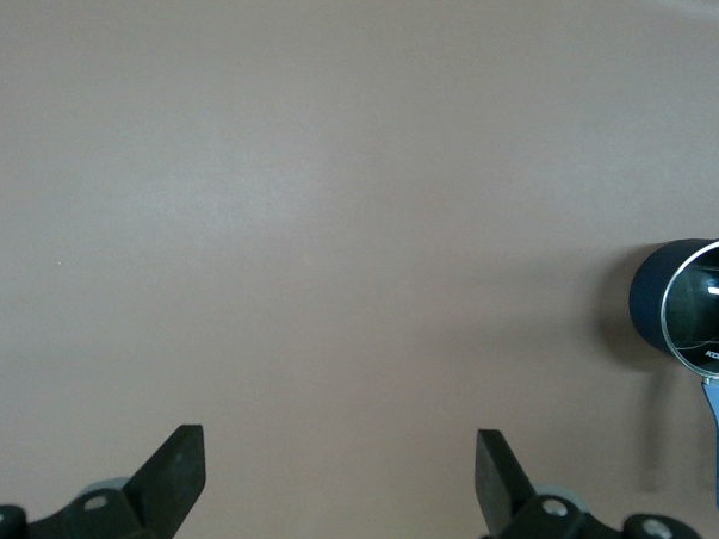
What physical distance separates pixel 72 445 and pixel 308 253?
453 millimetres

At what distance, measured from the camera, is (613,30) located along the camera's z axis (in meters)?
0.592

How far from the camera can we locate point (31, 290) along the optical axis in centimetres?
65.9

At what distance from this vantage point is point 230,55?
61.8 cm

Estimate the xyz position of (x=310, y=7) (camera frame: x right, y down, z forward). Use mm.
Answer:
(-63, -341, 607)

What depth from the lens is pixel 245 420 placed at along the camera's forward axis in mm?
663

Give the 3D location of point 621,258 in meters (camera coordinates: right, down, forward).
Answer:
(0.357, -0.015, 0.617)

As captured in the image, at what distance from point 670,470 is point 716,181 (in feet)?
1.335

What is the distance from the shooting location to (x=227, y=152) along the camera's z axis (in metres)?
0.629

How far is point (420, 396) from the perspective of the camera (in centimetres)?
64.6

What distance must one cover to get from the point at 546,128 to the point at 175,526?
2.034ft

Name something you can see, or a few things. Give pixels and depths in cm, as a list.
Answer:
- pot (676, 305): 57.8 cm

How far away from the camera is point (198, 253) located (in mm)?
644

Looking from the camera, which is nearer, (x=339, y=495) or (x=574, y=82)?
(x=574, y=82)

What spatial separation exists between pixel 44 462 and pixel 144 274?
12.78 inches

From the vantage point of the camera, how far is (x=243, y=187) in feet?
2.076

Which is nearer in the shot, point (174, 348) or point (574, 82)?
point (574, 82)

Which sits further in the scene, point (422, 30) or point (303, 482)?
point (303, 482)
